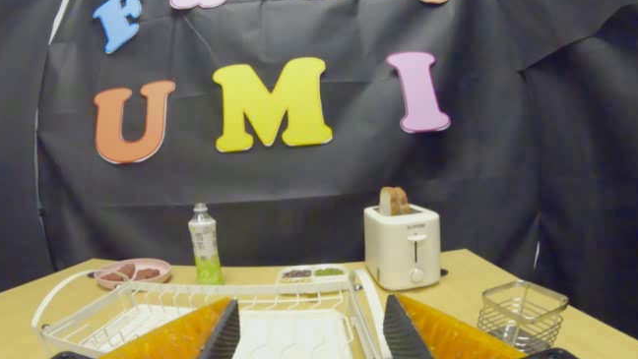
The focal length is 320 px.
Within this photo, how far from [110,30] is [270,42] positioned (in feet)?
2.127

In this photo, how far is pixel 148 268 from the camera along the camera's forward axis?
0.737 m

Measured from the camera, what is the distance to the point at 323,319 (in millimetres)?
454

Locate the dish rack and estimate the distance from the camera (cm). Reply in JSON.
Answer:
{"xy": [282, 341], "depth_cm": 38.2}

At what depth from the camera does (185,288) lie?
0.484 metres

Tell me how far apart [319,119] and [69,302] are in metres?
0.857

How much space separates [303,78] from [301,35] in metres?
0.175

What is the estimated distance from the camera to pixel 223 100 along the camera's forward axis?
899 millimetres

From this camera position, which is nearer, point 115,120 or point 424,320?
point 424,320

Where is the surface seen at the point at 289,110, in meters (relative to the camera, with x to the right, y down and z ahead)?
(-0.085, -0.233, 0.913)

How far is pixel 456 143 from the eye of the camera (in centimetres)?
93.9

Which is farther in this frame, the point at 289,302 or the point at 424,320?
the point at 289,302

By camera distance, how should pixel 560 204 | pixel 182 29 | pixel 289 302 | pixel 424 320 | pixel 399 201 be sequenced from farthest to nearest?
pixel 182 29 > pixel 560 204 > pixel 399 201 > pixel 289 302 > pixel 424 320

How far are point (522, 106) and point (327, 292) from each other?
94.1 cm

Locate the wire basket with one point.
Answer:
(522, 315)

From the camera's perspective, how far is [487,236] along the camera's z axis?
93.5 centimetres

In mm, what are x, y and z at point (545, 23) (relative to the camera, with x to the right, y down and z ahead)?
(714, -560, 669)

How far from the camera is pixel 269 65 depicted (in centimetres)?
91.3

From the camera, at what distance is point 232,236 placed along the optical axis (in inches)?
35.03
